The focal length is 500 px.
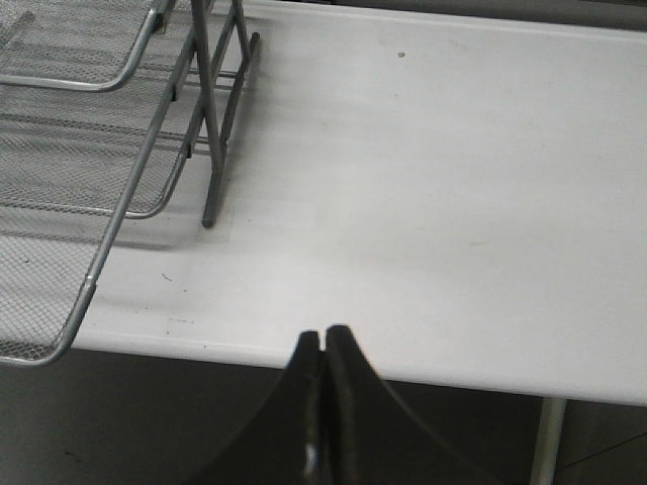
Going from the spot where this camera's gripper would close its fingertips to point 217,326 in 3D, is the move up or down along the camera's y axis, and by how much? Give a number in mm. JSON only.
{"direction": "down", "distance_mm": 45}

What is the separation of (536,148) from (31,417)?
107.3cm

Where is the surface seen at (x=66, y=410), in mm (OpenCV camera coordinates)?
(-519, 368, 1027)

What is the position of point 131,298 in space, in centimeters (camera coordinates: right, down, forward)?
(-15.4, 5.5, 40.8)

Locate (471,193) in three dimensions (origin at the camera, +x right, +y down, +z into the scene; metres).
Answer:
(0.147, -0.036, 0.485)

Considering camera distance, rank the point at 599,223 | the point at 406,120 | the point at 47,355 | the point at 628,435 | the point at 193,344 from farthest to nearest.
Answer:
1. the point at 628,435
2. the point at 406,120
3. the point at 599,223
4. the point at 193,344
5. the point at 47,355

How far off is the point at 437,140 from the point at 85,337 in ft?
1.237

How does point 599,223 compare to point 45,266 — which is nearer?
point 45,266

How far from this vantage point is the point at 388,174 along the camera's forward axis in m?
0.495

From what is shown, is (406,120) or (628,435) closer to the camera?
(406,120)

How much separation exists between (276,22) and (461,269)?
0.392 meters

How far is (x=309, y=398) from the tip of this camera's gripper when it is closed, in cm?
3.4

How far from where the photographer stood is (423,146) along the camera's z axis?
51.8cm

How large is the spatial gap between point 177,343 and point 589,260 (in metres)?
0.361

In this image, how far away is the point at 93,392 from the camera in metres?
1.042

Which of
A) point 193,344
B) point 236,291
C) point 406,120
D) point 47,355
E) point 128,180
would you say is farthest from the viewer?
point 406,120

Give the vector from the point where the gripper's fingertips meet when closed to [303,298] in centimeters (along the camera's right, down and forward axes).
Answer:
(-1.7, 2.5, 29.8)

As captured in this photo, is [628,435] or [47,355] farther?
[628,435]

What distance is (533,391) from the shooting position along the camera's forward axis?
38.3 cm

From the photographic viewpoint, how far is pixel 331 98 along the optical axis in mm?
553

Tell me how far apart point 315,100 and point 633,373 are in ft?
1.279

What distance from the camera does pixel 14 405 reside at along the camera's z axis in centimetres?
104.4

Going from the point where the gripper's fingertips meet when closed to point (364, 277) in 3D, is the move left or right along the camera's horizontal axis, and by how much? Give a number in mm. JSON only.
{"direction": "right", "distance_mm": 35}

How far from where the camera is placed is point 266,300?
1.352 feet

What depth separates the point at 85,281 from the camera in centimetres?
28.1

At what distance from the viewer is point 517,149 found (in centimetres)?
52.0

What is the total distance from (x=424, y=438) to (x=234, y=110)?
47.9 centimetres
